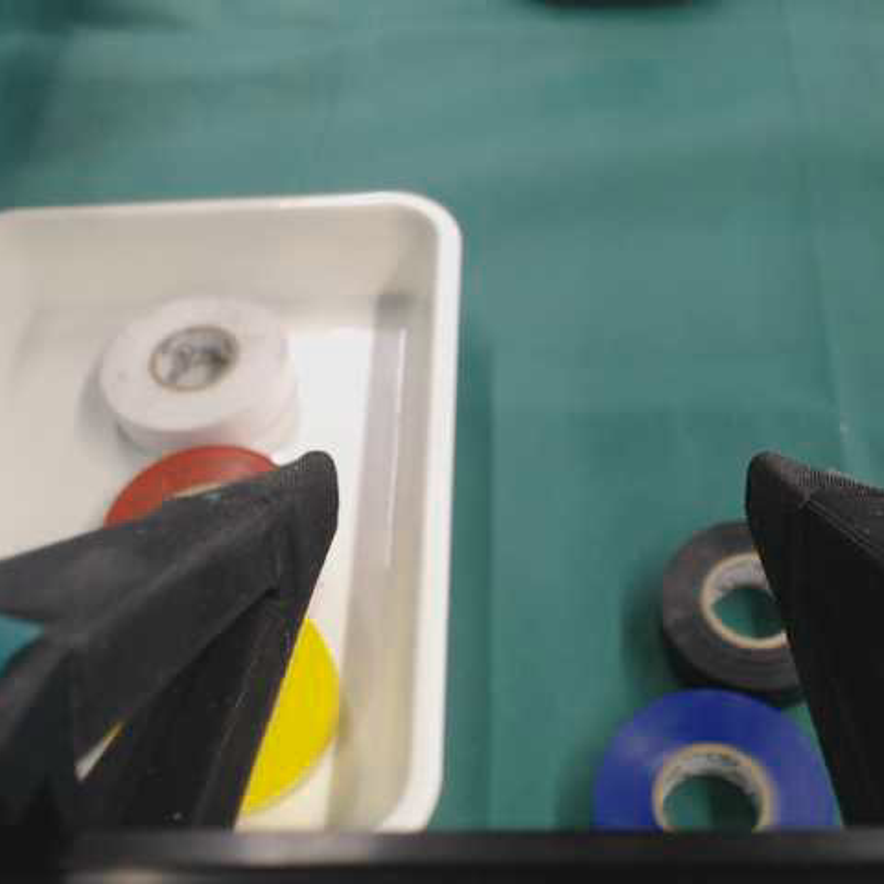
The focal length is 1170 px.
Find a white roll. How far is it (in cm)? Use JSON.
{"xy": [199, 372], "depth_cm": 49.7}
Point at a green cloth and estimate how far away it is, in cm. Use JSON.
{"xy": [822, 231], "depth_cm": 55.1}
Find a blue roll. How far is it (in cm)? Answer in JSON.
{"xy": [722, 735], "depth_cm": 38.2}
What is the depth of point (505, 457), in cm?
47.8
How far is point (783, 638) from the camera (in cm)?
40.3
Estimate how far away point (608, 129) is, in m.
0.603
